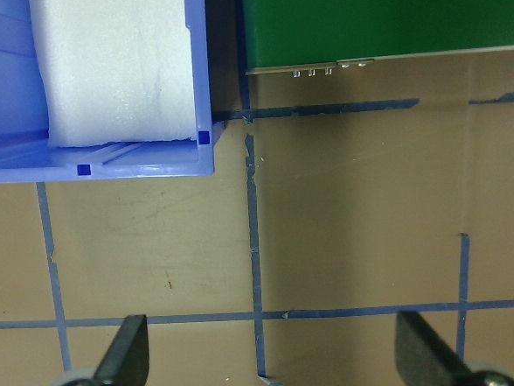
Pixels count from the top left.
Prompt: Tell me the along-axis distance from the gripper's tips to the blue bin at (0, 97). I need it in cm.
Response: around 20.4 cm

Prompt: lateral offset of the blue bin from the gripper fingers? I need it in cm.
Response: 22.0 cm to the left

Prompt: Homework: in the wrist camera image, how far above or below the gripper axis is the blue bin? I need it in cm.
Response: 10.5 cm up

